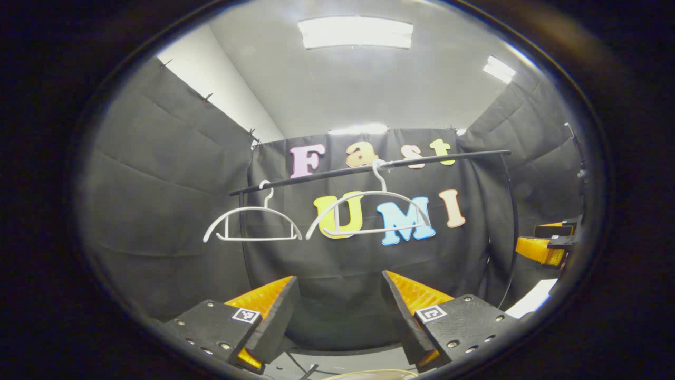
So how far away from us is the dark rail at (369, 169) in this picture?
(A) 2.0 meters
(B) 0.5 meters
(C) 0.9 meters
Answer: B
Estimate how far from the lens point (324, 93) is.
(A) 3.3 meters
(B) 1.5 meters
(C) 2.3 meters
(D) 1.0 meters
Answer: C
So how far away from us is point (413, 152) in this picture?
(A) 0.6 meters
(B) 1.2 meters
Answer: B
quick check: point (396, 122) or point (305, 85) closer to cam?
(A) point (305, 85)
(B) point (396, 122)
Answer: A
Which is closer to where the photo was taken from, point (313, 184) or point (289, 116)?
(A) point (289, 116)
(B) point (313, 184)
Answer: B
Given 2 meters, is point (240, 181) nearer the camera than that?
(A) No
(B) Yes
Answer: B
